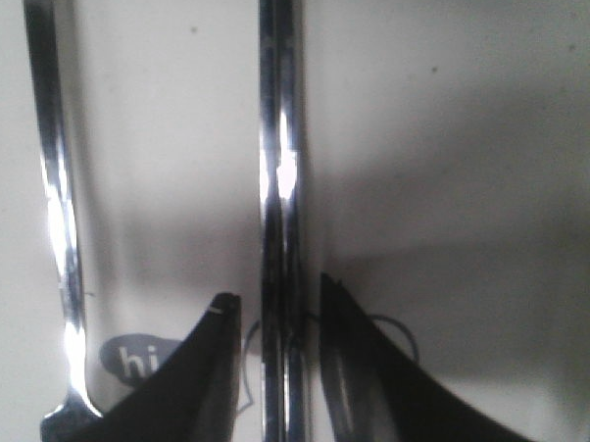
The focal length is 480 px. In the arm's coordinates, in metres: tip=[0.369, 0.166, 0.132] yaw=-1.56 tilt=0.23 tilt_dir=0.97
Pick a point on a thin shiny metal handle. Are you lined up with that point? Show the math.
Thin shiny metal handle: pixel (37, 45)
Where the gripper would land: (293, 305)
Gap right in the image ~ -0.061 m
Gap up in the image ~ 0.068 m
Image right, in the arm's axes = (cos(yaw), sin(yaw)) = (cos(-1.56), sin(-1.56)) = (0.011, -1.000)
Image up, in the arm's axes = (-sin(yaw), cos(yaw)) = (1.000, 0.011)
Move = gap right * image right + gap up * image up = -0.061 * (0.011, -1.000) + 0.068 * (1.000, 0.011) = (0.067, 0.062) m
Target = tip + move = (0.369, 0.166) + (0.067, 0.062) = (0.436, 0.228) m
Length of the move = sqrt(0.067**2 + 0.062**2) = 0.091 m
Lined up (within 0.02 m)? 0.091 >= 0.02, so no
